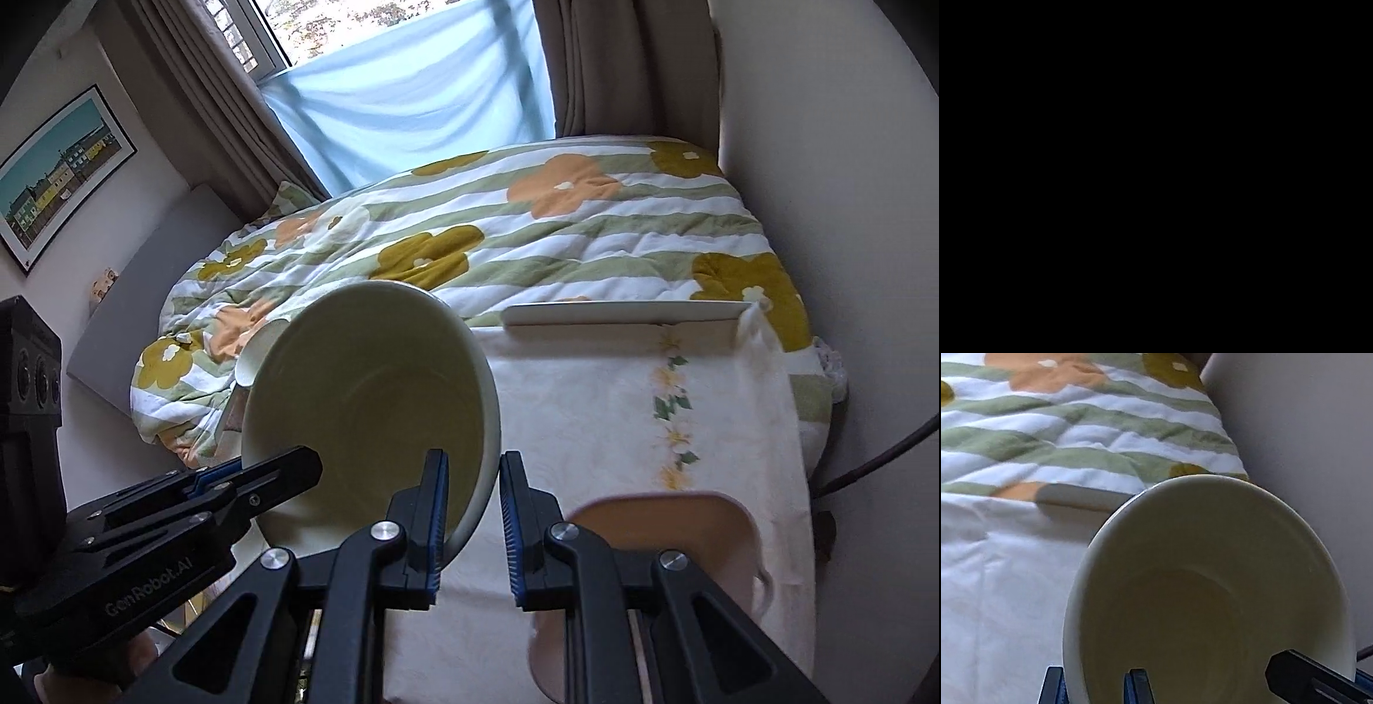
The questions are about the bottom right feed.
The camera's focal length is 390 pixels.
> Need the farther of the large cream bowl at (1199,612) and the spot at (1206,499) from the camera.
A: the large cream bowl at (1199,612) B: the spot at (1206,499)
A
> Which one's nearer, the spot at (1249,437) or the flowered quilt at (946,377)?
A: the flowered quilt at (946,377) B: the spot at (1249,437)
A
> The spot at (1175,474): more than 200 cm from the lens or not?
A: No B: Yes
A
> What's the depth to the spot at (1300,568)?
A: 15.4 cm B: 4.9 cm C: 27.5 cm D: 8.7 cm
A
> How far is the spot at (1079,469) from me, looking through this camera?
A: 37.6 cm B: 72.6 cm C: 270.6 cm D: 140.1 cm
B
